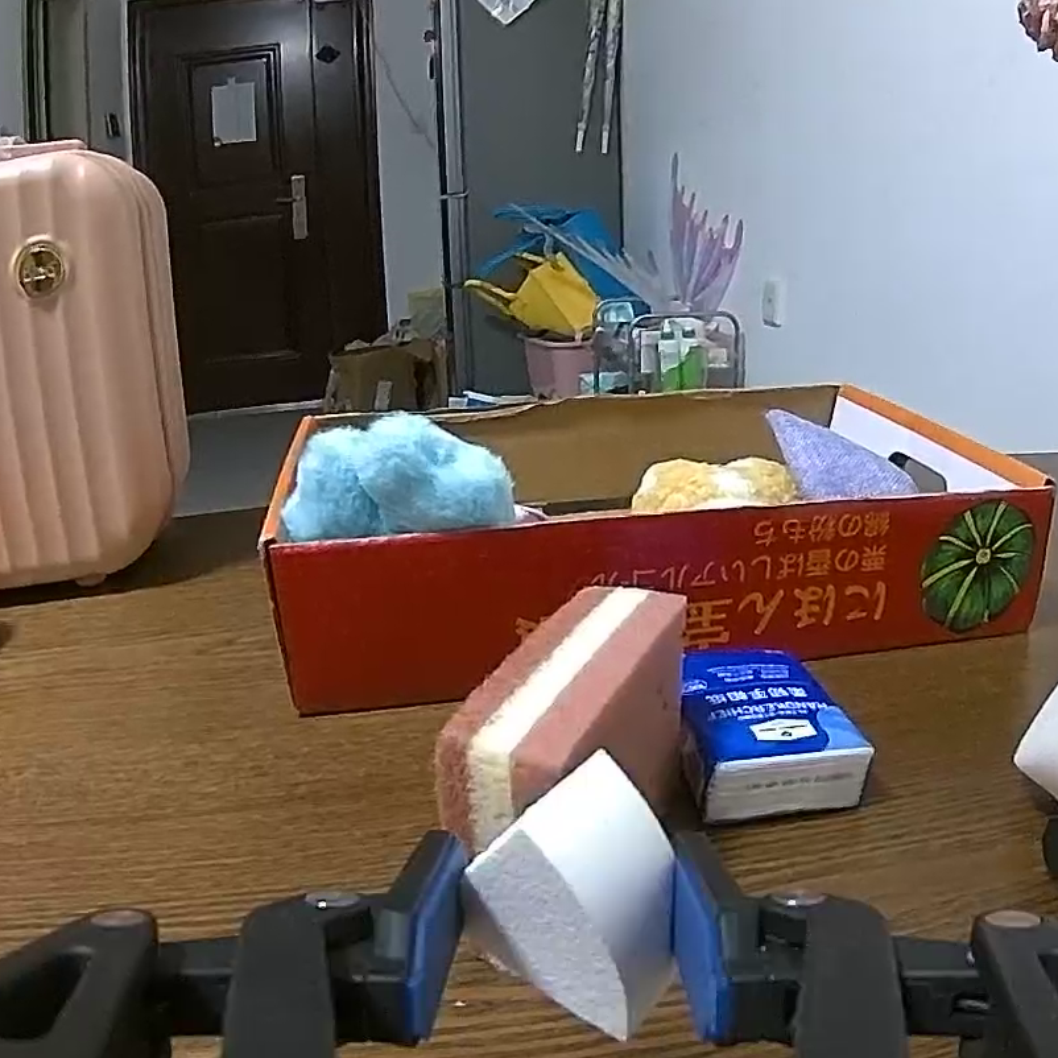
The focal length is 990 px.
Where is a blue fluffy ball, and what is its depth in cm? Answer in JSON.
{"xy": [391, 479], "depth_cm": 33.4}
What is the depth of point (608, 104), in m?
2.779
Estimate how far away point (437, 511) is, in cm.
34.0
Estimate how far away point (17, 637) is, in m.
0.441
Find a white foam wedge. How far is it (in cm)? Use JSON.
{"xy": [569, 895], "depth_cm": 12.8}
